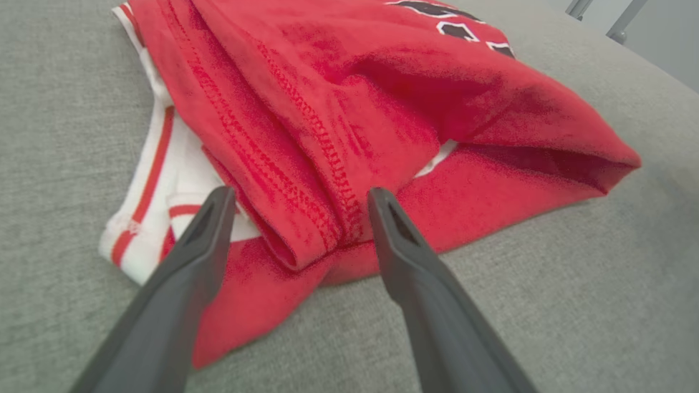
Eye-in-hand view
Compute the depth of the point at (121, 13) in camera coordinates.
15.6 cm

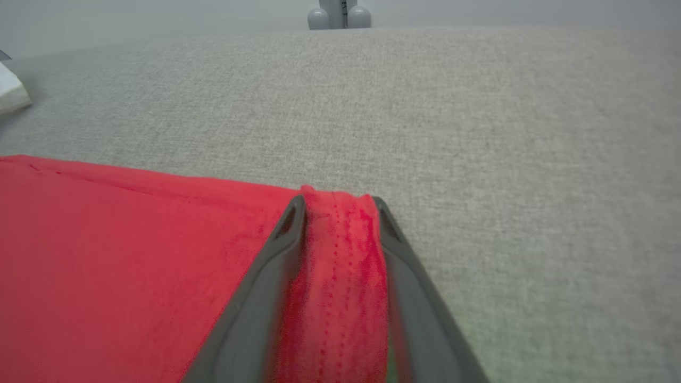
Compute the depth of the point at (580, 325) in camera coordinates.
7.5 cm

